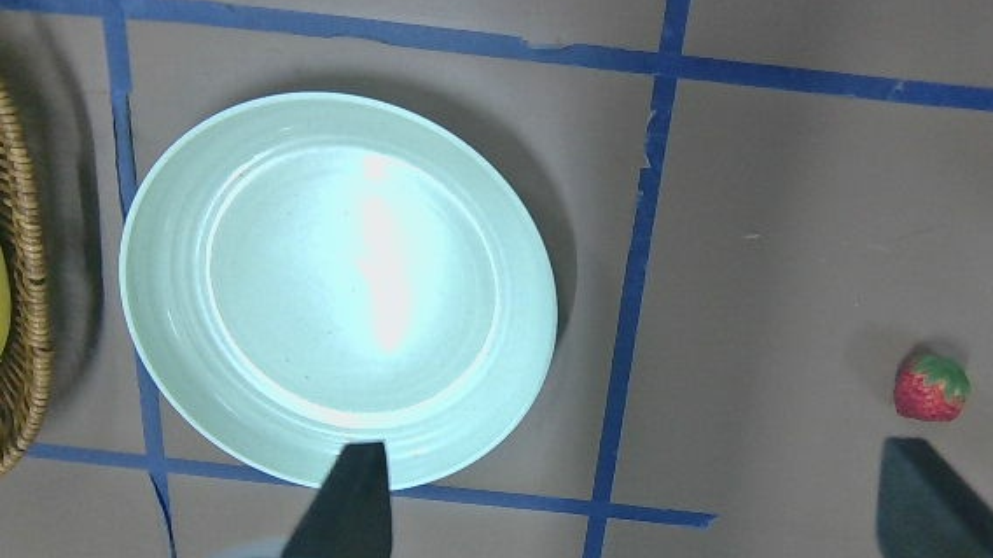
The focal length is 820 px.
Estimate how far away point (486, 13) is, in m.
0.34
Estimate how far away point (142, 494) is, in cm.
44.1
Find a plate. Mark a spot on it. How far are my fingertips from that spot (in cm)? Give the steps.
Where the fingertips would meet: pixel (631, 460), depth ≈ 15.9 cm
Plate: pixel (341, 284), depth ≈ 38.5 cm
Ahead = object depth - fingertip depth = 38.5 - 15.9 = 22.6 cm
Right of the fingertips ≈ -12.0 cm
Down from the fingertips ≈ -2.8 cm
Total distance = √(ahead² + right² + down²) = √(22.6² + (-12.0)² + (-2.8)²) = 25.7 cm
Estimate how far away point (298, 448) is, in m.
0.41
